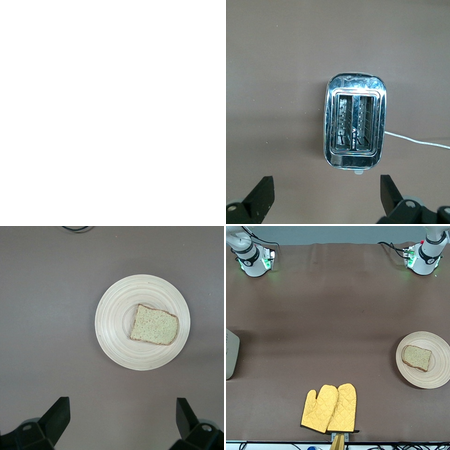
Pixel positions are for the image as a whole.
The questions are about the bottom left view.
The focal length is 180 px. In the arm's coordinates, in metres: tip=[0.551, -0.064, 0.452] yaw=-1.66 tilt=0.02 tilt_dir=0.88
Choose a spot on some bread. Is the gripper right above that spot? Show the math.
Bread: at (154, 325)
Spot straight below the gripper: (133, 348)
Error right in the image ≈ 0.067 m
Error up in the image ≈ 0.076 m
Image right, in the arm's axes = (cos(yaw), sin(yaw)) = (cos(-1.66), sin(-1.66)) = (-0.089, -0.996)
Image up, in the arm's axes = (-sin(yaw), cos(yaw)) = (0.996, -0.089)
Move = error right · image right + error up · image up = 0.067 · (-0.089, -0.996) + 0.076 · (0.996, -0.089) = (0.070, -0.073) m
Goal = tip + move = (0.551, -0.064) + (0.070, -0.073) = (0.621, -0.137) m
Distance to move = √(0.070² + (-0.073)²) = 0.101 m
Lined up (within 0.02 m)? 0.101 ≥ 0.02, so no
